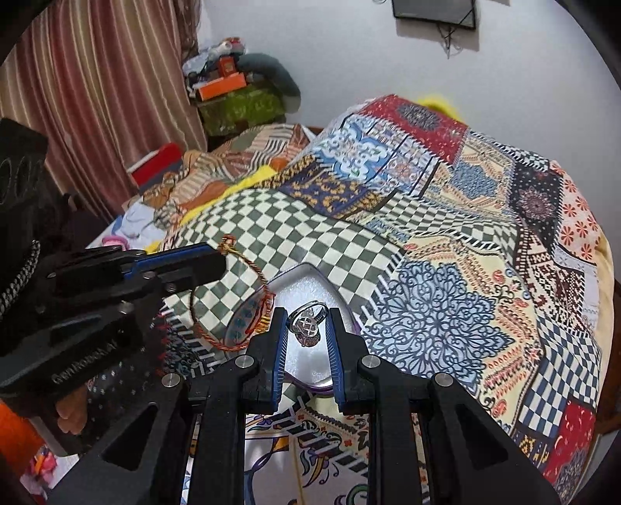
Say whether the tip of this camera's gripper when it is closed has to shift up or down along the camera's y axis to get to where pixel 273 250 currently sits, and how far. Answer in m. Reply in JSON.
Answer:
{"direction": "up", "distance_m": 0.043}

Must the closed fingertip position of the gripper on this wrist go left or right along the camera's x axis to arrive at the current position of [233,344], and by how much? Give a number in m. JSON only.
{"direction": "left", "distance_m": 0.053}

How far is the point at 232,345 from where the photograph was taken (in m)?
0.17

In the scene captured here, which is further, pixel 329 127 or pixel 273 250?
pixel 329 127

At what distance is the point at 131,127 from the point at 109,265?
5.610ft

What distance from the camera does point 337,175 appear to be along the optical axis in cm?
36.9

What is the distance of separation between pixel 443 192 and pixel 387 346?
1.055ft

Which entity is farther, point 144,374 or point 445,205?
point 445,205

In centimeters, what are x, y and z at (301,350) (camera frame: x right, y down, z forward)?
(-0.1, 6.5, 16.0)

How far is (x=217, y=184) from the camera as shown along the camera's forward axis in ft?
2.40

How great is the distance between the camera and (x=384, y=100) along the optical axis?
49.4cm

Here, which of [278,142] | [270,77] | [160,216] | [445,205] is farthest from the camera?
[270,77]

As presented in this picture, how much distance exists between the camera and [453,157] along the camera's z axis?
40.8 cm

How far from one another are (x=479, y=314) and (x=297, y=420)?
6.79 inches

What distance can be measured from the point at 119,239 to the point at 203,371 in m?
0.63

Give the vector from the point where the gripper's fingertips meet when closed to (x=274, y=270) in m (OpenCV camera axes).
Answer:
(-0.027, -0.023, 0.100)

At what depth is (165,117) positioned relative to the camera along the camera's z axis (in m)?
1.27

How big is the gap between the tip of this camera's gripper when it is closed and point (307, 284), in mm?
65

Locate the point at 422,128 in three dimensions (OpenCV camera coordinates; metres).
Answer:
(0.274, -0.294, 0.444)

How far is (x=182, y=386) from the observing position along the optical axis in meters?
0.06

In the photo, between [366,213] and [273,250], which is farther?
[366,213]

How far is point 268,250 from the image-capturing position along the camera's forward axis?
0.791 feet

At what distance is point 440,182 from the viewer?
1.244 feet

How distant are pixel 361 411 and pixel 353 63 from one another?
1.47 meters

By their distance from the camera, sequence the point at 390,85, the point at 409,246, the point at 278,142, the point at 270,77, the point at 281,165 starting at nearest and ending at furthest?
the point at 409,246
the point at 281,165
the point at 278,142
the point at 390,85
the point at 270,77

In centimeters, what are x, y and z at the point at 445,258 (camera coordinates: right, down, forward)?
(14.0, 0.2, 20.4)

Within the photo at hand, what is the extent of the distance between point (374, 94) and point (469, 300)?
1.32 meters
